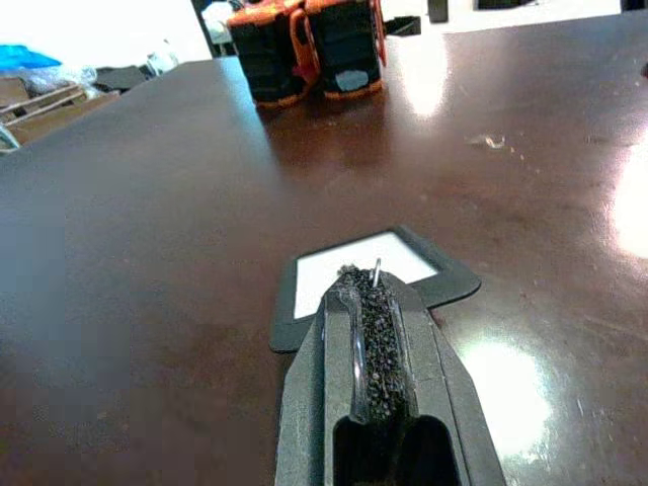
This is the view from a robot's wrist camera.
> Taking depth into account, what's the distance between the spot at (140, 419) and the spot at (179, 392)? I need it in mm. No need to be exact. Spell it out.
Seventeen millimetres.
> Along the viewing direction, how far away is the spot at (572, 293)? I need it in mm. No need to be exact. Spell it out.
One hundred sixty-four millimetres.
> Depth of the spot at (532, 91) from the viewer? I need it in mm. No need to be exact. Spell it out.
Three hundred twenty-eight millimetres.
